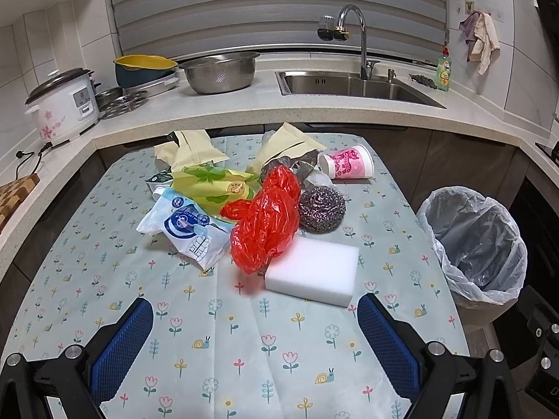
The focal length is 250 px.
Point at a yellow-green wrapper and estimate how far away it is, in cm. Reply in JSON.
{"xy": [212, 187], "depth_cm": 33.3}
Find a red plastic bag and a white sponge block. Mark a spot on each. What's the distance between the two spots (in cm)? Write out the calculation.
Red plastic bag: pixel (264, 232), depth ≈ 25.0 cm
White sponge block: pixel (318, 271), depth ≈ 26.7 cm
Difference in the image plane ≈ 7.5 cm
Depth difference = 26.7 − 25.0 = 1.7 cm
Total distance = √(difference in the image plane² + depth difference²) = √(7.5² + 1.7²) = 7.7 cm
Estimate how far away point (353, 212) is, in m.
0.368
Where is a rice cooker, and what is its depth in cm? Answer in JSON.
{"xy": [65, 108], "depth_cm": 55.6}
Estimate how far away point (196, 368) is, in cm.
22.7
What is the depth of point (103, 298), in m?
0.297
